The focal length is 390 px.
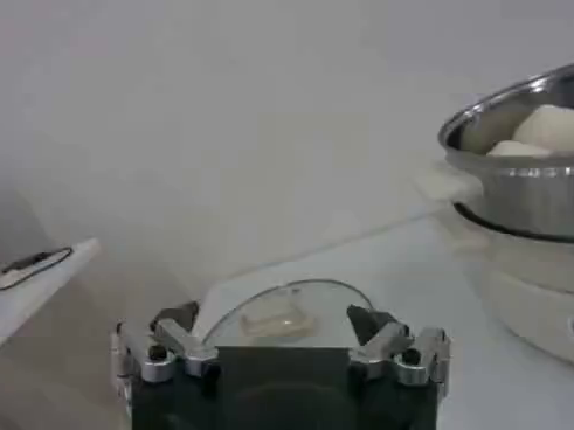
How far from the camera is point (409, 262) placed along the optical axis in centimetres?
64.2

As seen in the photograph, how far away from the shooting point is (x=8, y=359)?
0.944 m

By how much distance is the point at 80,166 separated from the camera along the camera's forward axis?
74.7 centimetres

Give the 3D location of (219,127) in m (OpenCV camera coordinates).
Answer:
(-0.127, -0.162, 0.709)

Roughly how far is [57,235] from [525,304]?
0.845 meters

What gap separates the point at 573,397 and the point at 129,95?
74.5cm

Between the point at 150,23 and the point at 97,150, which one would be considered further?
the point at 97,150

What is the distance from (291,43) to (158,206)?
1.321ft

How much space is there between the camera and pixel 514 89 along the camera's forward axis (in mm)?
489

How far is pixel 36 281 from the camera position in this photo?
56.7cm

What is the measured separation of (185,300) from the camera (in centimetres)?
85.8

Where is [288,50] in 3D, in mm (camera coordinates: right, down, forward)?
(1, -278, 654)

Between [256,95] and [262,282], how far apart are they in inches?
13.91

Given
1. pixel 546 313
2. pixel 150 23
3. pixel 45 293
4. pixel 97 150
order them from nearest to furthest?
pixel 546 313
pixel 45 293
pixel 150 23
pixel 97 150

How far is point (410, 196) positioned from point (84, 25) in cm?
66.7

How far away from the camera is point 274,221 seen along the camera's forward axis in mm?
776

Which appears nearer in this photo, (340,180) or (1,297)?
(1,297)

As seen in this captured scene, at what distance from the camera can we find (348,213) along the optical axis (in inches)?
30.02

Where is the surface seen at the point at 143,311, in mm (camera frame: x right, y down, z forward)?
(-336, 225, 873)

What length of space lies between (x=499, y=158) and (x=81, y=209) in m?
0.762

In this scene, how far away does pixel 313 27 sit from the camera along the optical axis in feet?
2.095

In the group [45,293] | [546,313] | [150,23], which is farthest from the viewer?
[150,23]
